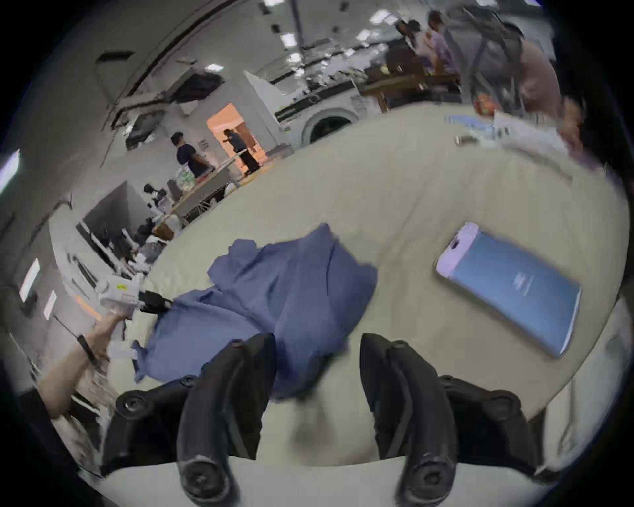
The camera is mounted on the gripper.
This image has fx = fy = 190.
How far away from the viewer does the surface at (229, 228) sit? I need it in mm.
494 mm
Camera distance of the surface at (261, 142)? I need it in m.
5.092 m
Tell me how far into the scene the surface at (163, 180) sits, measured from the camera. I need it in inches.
146.3 in
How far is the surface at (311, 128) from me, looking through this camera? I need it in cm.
108.7 cm
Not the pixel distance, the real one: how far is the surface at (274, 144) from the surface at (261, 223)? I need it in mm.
6010 mm
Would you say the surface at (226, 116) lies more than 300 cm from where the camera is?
yes
